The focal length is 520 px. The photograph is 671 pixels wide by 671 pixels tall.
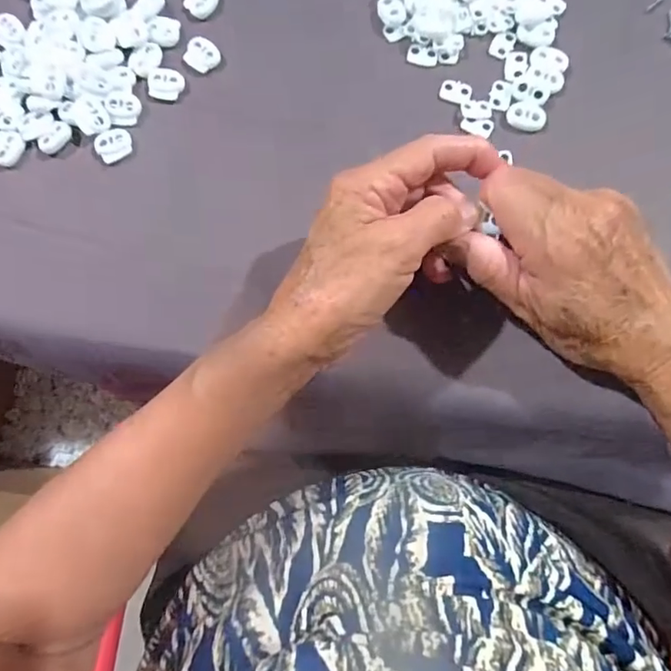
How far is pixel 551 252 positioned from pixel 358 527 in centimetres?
18.3

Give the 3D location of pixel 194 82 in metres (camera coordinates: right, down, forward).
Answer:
(-0.088, -0.158, 0.318)

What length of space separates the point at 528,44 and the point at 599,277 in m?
0.170

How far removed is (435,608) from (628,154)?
1.538ft

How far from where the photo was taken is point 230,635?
10.70 inches

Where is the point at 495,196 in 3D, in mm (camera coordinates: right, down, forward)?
(76, -66, 246)

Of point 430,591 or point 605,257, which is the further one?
point 430,591

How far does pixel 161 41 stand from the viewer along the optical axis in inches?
12.50

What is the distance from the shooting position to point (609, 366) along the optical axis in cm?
25.4

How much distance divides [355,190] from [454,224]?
0.159 feet

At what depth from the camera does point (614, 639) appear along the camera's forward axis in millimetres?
268

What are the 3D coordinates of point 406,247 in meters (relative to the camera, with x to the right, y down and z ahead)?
(0.030, -0.037, 0.220)

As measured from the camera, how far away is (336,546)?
0.294m

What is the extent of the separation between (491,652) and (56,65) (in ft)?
1.262

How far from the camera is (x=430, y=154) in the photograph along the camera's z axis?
0.787 feet

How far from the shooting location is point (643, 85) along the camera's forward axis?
47.8 cm

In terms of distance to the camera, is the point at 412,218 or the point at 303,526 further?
the point at 303,526

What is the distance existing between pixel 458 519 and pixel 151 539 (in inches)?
6.53

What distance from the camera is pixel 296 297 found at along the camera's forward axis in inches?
8.80

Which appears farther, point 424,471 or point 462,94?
point 424,471

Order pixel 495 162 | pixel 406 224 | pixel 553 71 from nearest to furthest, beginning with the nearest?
pixel 406 224, pixel 495 162, pixel 553 71

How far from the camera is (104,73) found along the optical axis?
0.311 meters

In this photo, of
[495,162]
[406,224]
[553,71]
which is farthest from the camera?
[553,71]
